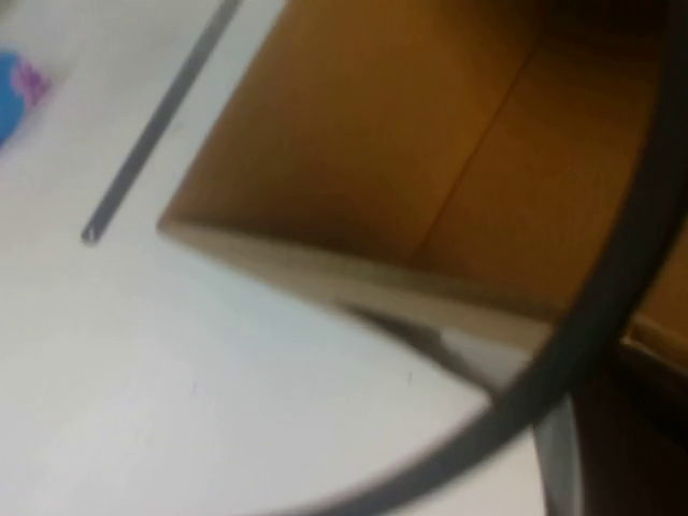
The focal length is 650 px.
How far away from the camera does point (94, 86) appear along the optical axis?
75.2cm

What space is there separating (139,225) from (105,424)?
0.620ft

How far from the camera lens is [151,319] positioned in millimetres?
548

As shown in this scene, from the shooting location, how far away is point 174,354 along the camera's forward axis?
0.520m

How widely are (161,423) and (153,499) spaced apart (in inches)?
2.17

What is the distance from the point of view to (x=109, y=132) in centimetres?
69.9

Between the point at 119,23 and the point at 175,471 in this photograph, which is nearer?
the point at 175,471

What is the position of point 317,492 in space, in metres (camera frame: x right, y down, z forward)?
(-0.011, 0.141, 0.416)

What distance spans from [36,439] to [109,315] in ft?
0.382

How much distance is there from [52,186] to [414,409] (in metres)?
0.490

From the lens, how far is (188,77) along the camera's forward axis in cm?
68.0

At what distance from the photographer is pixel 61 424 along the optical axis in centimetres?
54.0

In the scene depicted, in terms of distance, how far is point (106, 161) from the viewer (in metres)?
0.678

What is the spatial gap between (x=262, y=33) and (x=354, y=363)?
0.382 m

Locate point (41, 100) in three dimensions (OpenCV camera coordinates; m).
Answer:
(-0.354, -0.208, 0.791)

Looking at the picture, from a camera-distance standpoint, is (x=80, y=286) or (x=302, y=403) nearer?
(x=302, y=403)

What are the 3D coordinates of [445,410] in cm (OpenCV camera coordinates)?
(6.9, 8.6, 40.4)

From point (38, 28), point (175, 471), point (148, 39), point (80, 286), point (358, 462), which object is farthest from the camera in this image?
point (38, 28)

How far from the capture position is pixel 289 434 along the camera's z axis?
44.3cm

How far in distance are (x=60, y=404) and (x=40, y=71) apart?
0.477 m

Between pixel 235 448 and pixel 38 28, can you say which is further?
pixel 38 28

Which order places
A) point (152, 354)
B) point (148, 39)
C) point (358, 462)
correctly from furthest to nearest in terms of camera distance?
point (148, 39) > point (152, 354) > point (358, 462)

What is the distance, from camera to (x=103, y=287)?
592 millimetres
